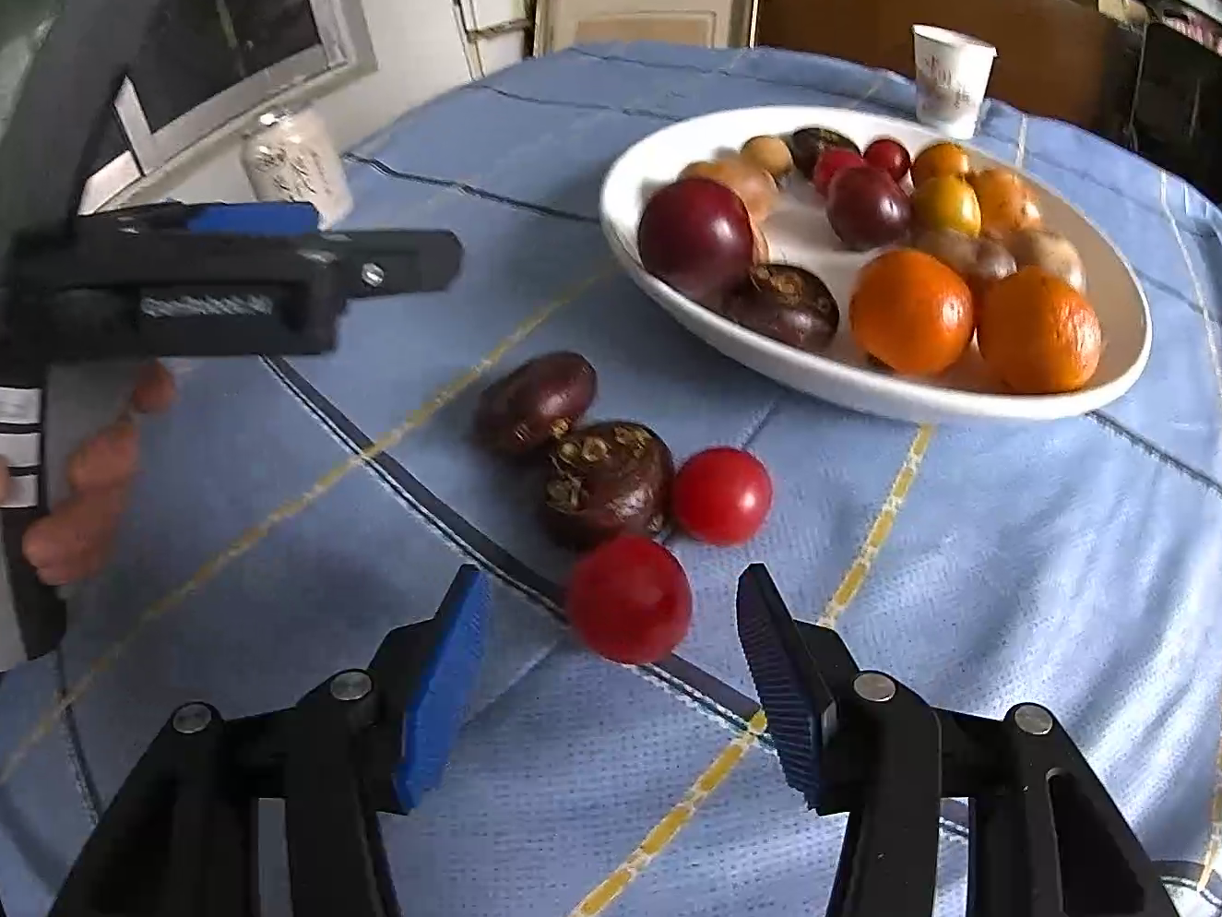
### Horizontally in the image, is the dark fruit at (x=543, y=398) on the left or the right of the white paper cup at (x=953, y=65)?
left

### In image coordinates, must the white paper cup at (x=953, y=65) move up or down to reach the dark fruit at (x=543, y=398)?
down

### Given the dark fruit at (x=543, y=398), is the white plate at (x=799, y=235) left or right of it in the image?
right

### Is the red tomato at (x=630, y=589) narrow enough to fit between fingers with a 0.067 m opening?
yes

